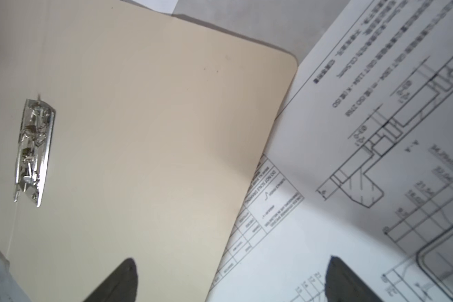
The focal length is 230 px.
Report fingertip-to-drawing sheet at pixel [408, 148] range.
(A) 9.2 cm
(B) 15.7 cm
A
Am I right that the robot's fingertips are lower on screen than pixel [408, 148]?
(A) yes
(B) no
A
